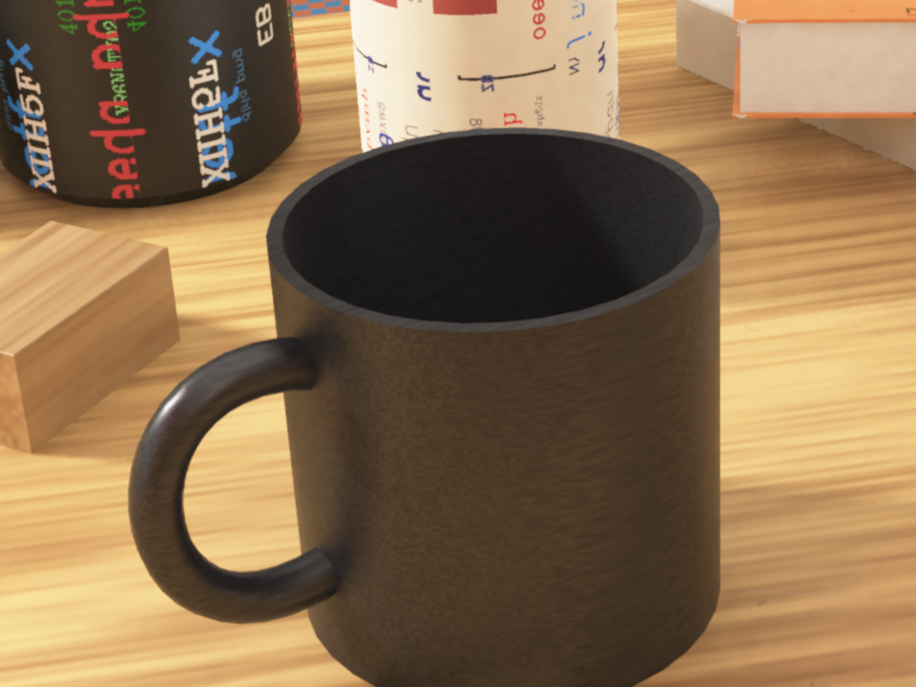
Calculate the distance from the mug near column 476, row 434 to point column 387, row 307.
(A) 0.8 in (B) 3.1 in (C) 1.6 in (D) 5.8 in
(B)
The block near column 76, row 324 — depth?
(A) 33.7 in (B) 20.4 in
(B)
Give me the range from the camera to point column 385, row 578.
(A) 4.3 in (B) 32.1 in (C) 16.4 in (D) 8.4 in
(C)
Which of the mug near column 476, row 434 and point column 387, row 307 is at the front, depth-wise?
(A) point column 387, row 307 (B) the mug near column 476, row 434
(B)
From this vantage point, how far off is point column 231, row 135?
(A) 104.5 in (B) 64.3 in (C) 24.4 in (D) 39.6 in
(C)
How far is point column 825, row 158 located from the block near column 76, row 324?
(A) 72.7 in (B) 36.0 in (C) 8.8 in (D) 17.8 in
(C)
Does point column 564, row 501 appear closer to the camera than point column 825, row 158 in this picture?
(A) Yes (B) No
(A)
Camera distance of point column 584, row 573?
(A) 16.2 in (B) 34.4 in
(A)
